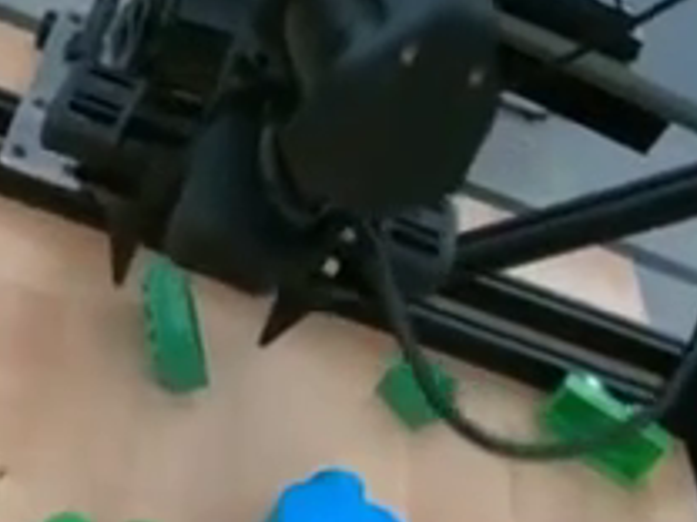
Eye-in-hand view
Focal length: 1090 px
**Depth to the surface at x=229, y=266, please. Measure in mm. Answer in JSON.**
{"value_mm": 417}

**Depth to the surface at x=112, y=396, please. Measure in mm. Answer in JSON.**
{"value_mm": 520}

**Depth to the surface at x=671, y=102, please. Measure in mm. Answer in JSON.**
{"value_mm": 910}

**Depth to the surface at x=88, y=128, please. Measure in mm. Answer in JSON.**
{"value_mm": 456}

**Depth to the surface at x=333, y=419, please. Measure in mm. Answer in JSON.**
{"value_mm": 581}

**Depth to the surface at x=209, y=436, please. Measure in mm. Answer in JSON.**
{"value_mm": 529}

